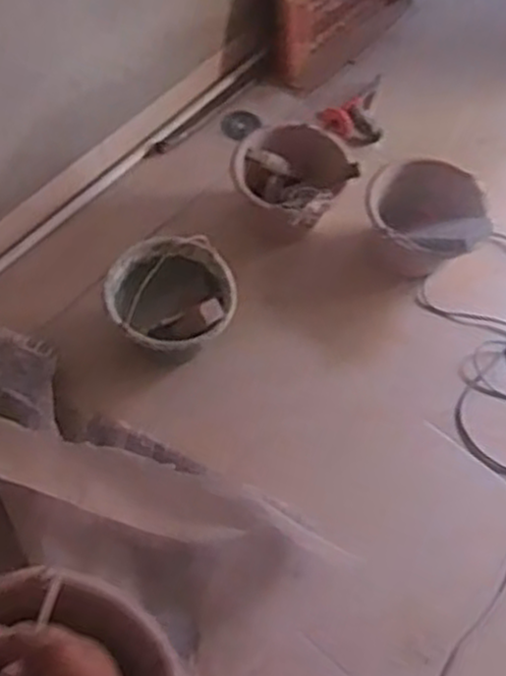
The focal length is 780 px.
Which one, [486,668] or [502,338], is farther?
[502,338]

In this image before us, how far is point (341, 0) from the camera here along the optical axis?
1.93 meters

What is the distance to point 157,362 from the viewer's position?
5.088 ft

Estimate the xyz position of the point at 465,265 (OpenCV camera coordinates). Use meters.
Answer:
(0.439, -0.147, 1.695)

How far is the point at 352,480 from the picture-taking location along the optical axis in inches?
59.30

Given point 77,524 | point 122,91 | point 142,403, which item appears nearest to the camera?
point 77,524

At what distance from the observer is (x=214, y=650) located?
127.8cm

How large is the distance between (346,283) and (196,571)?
27.16 inches

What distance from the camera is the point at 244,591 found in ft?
4.27

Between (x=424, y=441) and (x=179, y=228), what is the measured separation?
684 mm

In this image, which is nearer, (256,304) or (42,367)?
(42,367)

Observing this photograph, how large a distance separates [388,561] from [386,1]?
55.18 inches

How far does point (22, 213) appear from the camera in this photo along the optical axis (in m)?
1.65

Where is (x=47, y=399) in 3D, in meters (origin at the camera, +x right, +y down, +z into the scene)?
(-0.380, 0.113, 1.419)

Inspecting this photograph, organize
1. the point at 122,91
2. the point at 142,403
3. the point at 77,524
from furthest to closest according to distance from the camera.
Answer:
the point at 122,91 > the point at 142,403 > the point at 77,524

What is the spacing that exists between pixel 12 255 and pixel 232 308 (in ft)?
1.70

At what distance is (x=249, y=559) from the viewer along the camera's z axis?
1.31 metres

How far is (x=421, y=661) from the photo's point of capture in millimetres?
1327

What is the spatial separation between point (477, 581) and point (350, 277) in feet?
2.15

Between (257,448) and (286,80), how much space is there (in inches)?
36.25

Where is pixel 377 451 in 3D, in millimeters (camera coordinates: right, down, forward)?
(241, 222, 1529)

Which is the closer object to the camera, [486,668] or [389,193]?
[486,668]

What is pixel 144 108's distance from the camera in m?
1.77
